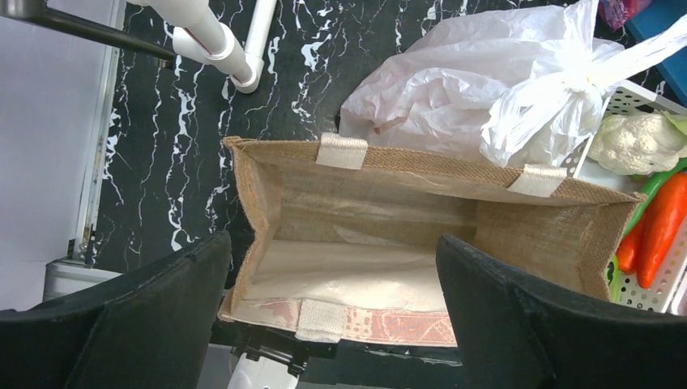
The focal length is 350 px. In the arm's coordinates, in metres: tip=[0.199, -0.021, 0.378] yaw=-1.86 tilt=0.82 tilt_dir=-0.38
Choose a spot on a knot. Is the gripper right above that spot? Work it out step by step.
Knot: pixel (567, 77)
Spot straight below the gripper: (310, 195)
Gap right in the image ≈ 0.200 m
Gap up in the image ≈ 0.106 m
Image right, in the arm's axes = (cos(yaw), sin(yaw)) = (cos(-1.86), sin(-1.86)) = (-0.285, -0.958)
Image up, in the arm's axes = (-sin(yaw), cos(yaw)) = (0.958, -0.285)
Move = gap right × image right + gap up × image up = 0.200 × (-0.285, -0.958) + 0.106 × (0.958, -0.285) = (0.045, -0.222) m
New position = tip + move = (0.199, -0.021) + (0.045, -0.222) = (0.244, -0.243) m
Length of the move = √(0.045² + (-0.222)²) = 0.227 m
Lined up (within 0.02 m)? 0.227 ≥ 0.02, so no
